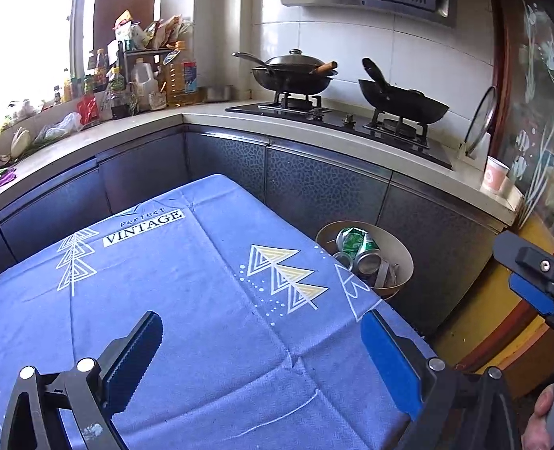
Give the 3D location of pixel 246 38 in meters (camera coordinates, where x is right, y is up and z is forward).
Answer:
(-0.137, 0.988, 1.003)

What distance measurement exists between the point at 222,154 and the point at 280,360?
74.2cm

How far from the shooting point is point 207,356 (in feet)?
0.828

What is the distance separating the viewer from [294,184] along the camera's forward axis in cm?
74.6

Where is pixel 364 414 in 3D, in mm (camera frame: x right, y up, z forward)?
(108, -217, 206)

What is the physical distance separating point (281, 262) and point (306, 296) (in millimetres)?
73

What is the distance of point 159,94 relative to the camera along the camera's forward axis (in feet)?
3.005

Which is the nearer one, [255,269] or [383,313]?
[383,313]

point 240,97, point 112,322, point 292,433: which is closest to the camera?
point 292,433

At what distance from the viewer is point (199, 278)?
0.345m

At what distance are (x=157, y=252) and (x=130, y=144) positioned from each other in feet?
1.759

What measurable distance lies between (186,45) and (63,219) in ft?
3.258

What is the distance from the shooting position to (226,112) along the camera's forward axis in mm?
797

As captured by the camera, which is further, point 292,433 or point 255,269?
point 255,269

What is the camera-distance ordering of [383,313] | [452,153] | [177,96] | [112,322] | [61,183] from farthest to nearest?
[177,96], [452,153], [61,183], [383,313], [112,322]

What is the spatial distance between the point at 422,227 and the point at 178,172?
35.51 inches

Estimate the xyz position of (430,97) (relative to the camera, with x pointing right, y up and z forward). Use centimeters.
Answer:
(64.6, 54.3, 76.9)

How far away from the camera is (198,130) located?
840 millimetres

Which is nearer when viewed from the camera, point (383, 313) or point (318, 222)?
point (383, 313)

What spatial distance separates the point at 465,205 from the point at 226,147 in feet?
2.509

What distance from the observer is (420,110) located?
57.0 cm

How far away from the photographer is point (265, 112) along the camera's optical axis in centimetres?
77.0

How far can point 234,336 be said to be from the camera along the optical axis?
27.8cm
